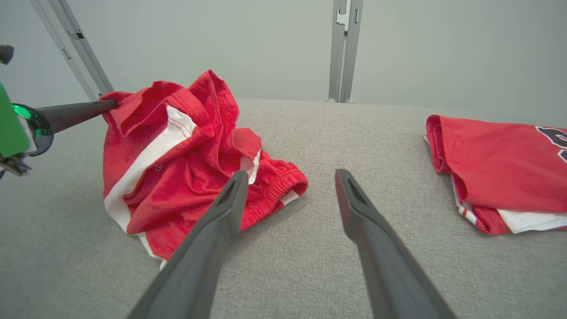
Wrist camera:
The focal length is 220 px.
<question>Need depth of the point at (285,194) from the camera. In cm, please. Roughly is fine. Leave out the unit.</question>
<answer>25</answer>
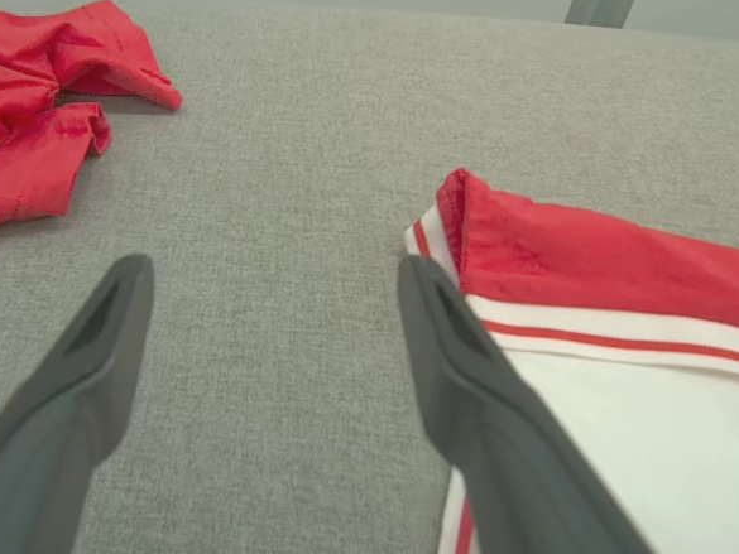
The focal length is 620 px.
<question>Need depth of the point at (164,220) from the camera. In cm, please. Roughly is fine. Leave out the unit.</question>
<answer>24</answer>
